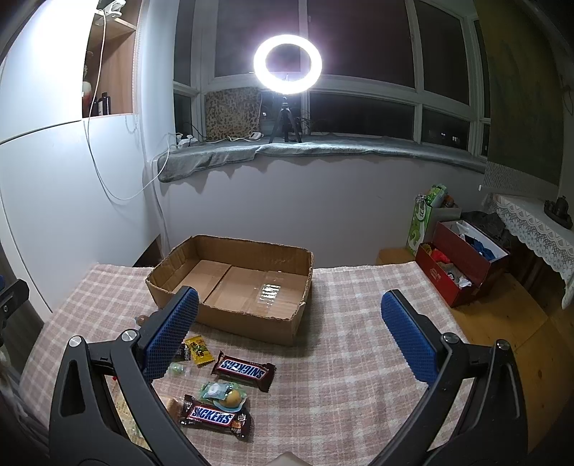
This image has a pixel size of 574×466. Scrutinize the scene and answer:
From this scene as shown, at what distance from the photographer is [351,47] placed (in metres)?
1.131

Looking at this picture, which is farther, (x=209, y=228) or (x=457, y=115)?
(x=457, y=115)

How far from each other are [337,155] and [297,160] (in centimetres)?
14.3

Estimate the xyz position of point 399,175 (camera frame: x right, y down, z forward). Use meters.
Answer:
(0.442, -0.204, 0.783)

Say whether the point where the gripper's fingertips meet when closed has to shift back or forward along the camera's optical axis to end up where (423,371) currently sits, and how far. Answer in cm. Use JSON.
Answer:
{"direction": "back", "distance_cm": 7.1}

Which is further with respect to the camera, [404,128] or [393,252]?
[404,128]

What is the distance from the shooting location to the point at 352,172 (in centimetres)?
77.8

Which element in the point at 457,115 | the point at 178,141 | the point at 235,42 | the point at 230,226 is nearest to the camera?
the point at 230,226

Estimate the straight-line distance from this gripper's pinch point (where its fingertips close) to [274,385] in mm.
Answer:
188

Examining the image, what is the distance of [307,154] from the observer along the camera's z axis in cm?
74.6

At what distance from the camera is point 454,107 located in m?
1.267

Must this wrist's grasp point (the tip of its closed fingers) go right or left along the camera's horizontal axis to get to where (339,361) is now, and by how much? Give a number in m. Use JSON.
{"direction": "right", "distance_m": 0.068}

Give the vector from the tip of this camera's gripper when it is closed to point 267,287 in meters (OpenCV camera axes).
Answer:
(-0.040, 0.073, 0.258)

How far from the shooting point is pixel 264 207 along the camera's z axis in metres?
0.824

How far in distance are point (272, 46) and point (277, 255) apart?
787 millimetres

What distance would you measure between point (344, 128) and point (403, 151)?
0.761 meters

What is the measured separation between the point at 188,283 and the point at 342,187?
628 millimetres

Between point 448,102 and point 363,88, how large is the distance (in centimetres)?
81.0

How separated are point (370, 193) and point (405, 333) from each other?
80.3 centimetres

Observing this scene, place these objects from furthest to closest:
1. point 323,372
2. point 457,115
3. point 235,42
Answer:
1. point 457,115
2. point 235,42
3. point 323,372

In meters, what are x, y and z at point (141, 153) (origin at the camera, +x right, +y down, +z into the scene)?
(-0.572, -0.283, 0.686)

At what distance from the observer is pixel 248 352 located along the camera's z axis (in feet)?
0.886

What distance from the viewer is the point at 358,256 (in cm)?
94.2

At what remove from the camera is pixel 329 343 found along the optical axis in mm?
281

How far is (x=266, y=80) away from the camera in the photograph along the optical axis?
70.7cm

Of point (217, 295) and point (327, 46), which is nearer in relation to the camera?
point (217, 295)

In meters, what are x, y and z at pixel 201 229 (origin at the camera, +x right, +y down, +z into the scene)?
(-0.354, 0.012, 0.857)
